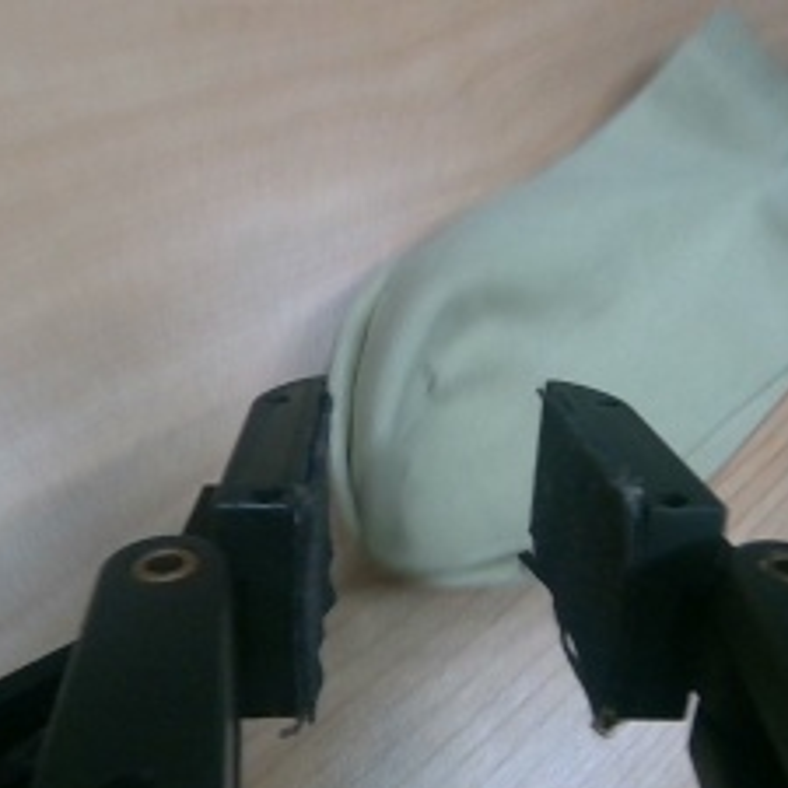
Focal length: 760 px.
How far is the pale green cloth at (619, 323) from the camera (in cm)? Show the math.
Real size ≈ 8.0 cm
Endpoints: (515, 185), (722, 459)
Size in the image = √((722 − 515)² + (459 − 185)²) = 343 px
Distance from the camera = focal length × real size ÷ size in the image = 760 × 8.0 ÷ 343 = 17.7 cm
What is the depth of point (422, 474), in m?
0.14
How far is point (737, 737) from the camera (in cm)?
6.8
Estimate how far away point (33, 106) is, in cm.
16.5
